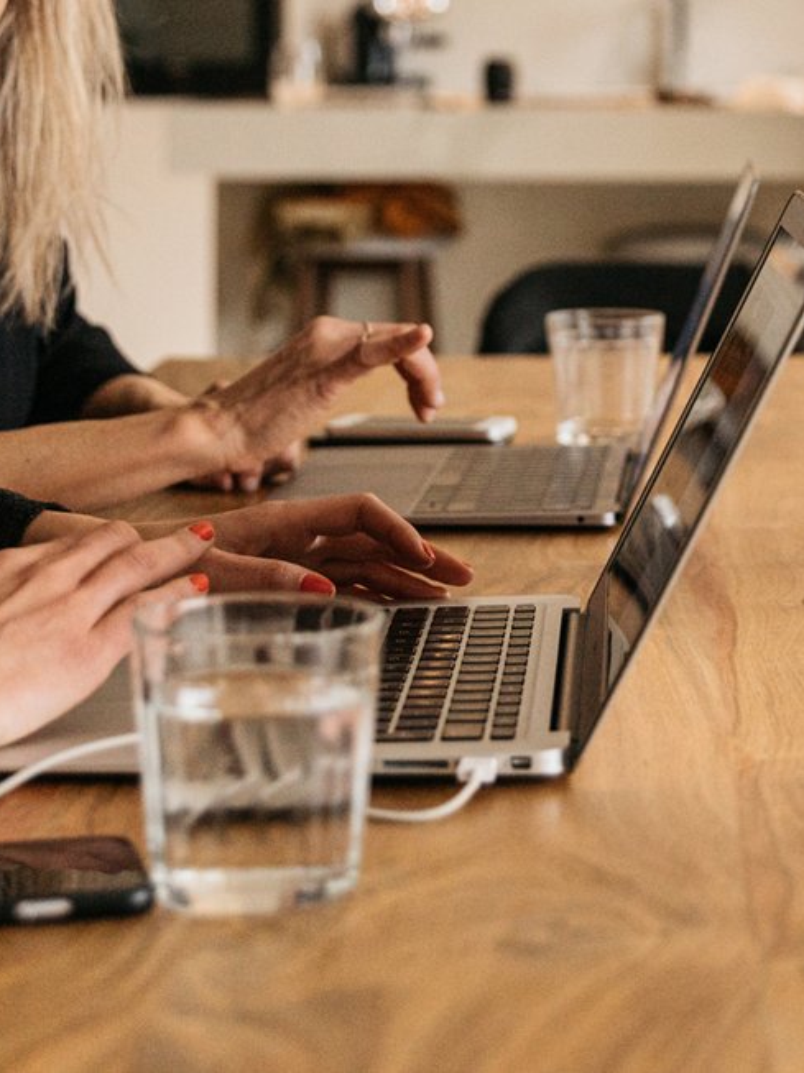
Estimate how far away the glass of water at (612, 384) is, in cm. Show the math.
Edge pixels: (605, 307), (605, 443)
Real size across the view: about 11.3 cm
Apparent size = 443 - 307 = 136 px
Focal length: about 2040 px
Depth = focal length * real size / apparent size = 2040 * 11.3 / 136 = 169.5 cm
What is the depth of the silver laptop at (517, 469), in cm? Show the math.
Edge pixels: (275, 494), (758, 182)
Real size across the view: about 43.3 cm
Apparent size = sqrt((758 - 275)^2 + (494 - 182)^2) = 575 px
Depth = focal length * real size / apparent size = 2040 * 43.3 / 575 = 153.6 cm
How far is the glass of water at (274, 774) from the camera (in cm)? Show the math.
Edge pixels: (260, 594), (258, 914)
Real size across the view: about 10.5 cm
Apparent size = sqrt((260 - 258)^2 + (914 - 594)^2) = 320 px
Depth = focal length * real size / apparent size = 2040 * 10.5 / 320 = 66.9 cm
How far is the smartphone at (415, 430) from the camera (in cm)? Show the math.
Edge pixels: (320, 430), (517, 428)
Real size across the view: about 17.1 cm
Apparent size = sqrt((517 - 320)^2 + (430 - 428)^2) = 197 px
Depth = focal length * real size / apparent size = 2040 * 17.1 / 197 = 177.1 cm
